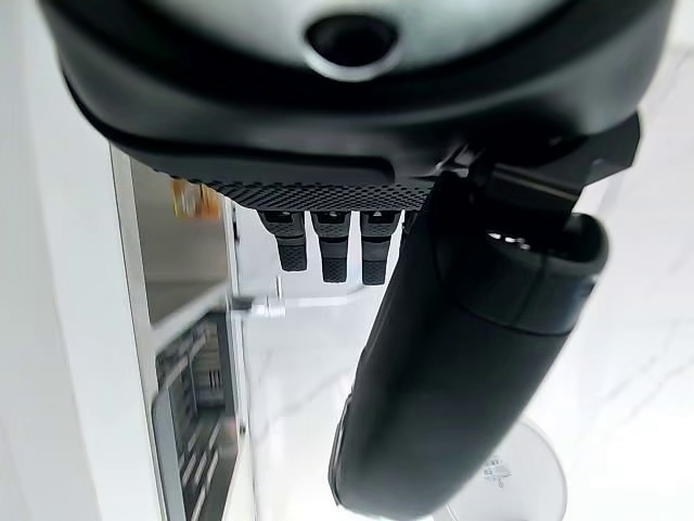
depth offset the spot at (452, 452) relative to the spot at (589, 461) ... -78.2 centimeters.
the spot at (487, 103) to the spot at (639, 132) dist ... 3.2 centimeters.
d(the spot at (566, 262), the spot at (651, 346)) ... 101.0 centimeters.
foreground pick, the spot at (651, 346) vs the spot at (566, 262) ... The spot at (566, 262).
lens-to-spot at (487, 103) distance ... 4.5 centimeters.
